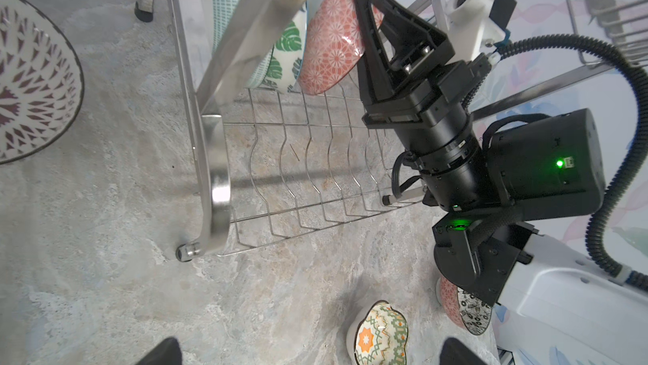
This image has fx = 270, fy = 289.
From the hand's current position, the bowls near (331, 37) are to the right.
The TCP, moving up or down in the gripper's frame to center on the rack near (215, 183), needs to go 3 centimeters up.
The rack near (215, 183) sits 9 centimeters from the gripper's fingertips.
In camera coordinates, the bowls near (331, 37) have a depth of 21 centimeters.
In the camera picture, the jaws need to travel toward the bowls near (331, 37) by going up.
